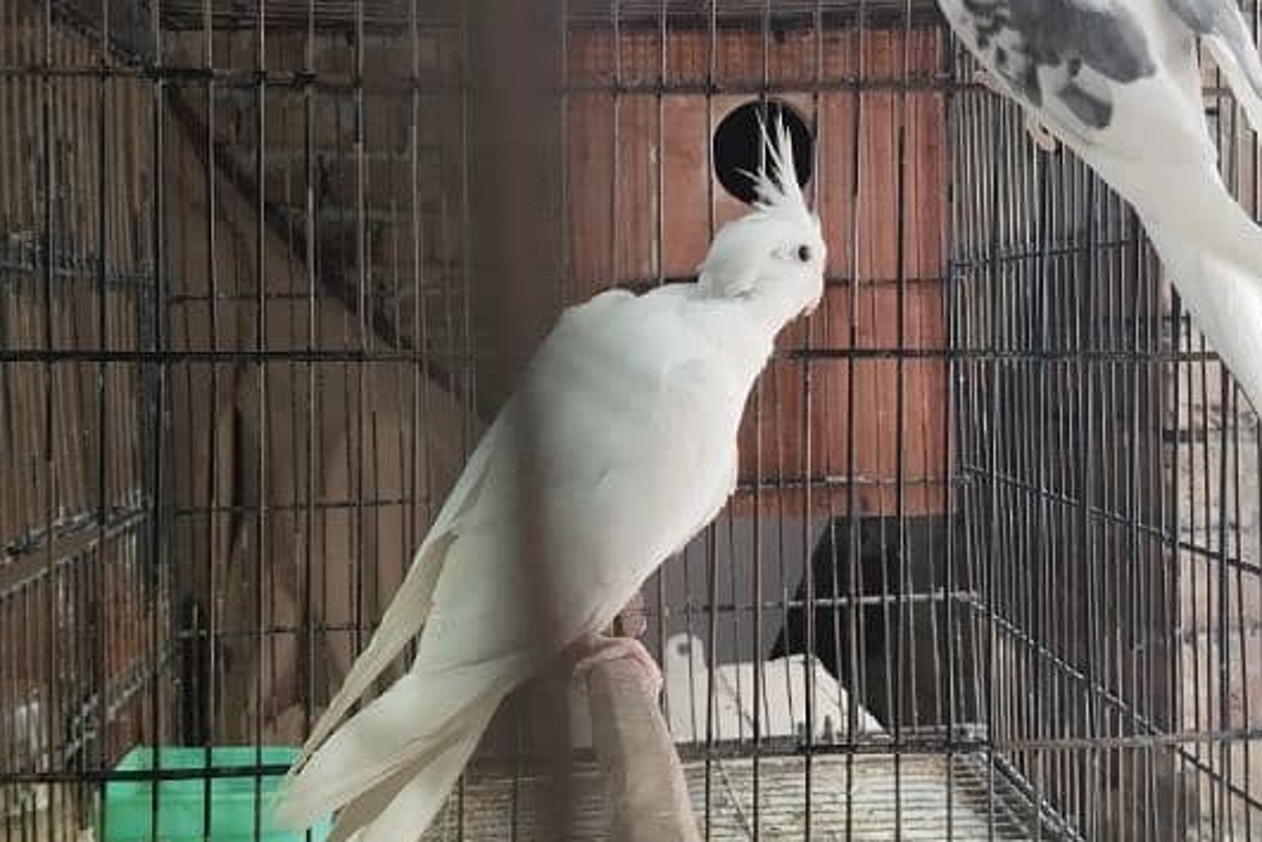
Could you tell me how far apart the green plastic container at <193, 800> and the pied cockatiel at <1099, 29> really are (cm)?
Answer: Roughly 56cm
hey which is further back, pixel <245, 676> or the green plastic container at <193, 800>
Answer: Pixel <245, 676>
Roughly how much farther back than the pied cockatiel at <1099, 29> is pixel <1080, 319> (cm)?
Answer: Roughly 27cm
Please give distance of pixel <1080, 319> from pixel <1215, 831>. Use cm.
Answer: Roughly 24cm
